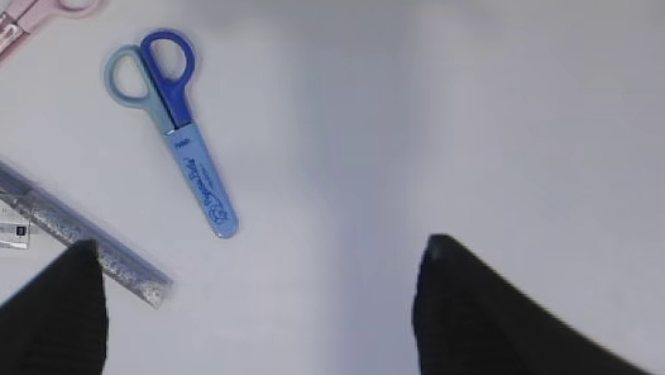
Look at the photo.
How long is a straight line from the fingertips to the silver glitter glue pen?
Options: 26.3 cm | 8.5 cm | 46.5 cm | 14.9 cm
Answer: 26.3 cm
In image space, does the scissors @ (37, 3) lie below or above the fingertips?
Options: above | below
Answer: above
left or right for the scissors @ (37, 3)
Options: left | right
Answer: left
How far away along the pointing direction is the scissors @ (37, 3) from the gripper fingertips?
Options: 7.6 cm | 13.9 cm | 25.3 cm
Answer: 25.3 cm
